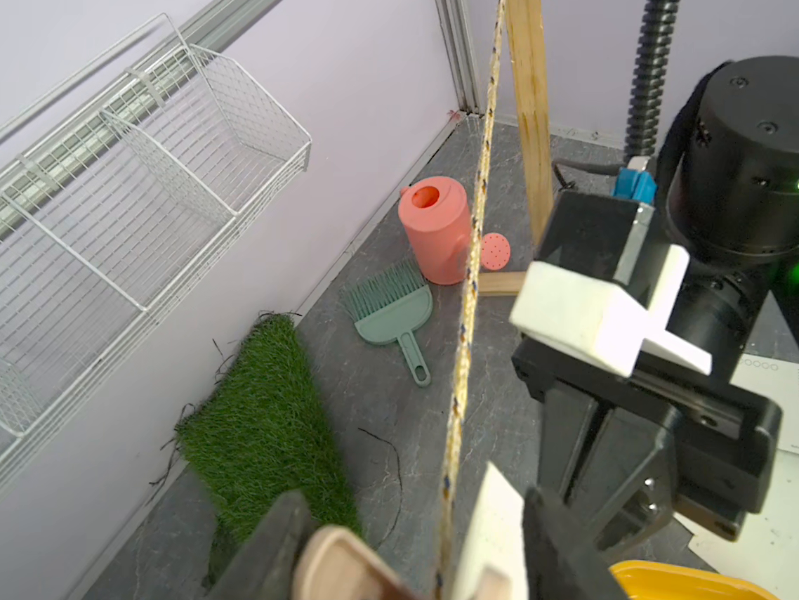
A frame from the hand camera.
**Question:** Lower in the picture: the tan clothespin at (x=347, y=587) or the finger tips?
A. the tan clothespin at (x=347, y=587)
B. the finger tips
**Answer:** A

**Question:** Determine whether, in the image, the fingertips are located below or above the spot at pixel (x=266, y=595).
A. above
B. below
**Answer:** A

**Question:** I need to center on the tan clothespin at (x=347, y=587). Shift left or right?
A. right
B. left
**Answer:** B

